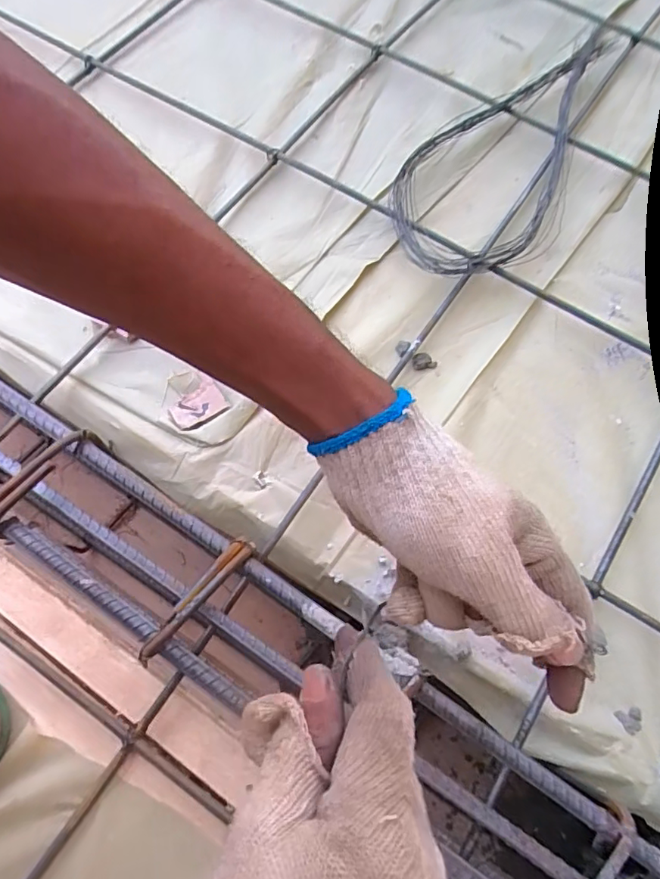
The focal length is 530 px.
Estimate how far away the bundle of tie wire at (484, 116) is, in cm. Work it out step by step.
Edge pixels: (390, 191), (605, 48)
Actual span ≈ 26.9 cm
Span in the image = √((605 − 390)² + (191 − 48)²) = 258 px
Depth = focal length × actual span ÷ span in the image = 530 × 26.9 ÷ 258 = 55.3 cm
